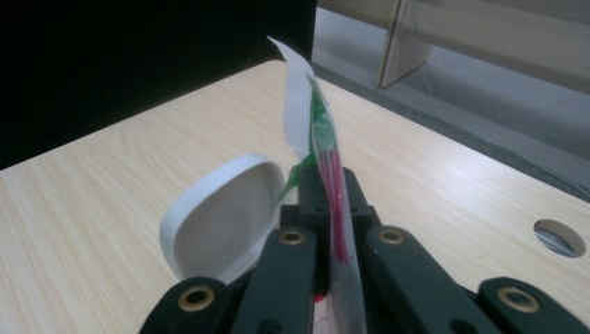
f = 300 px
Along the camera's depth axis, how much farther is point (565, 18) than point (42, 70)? About 45.2 cm.
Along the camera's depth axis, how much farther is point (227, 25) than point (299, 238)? About 106.4 cm.
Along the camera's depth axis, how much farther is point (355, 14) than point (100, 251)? About 149.9 cm.
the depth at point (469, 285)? About 29.4 cm.
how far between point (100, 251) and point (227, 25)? About 103.3 cm.
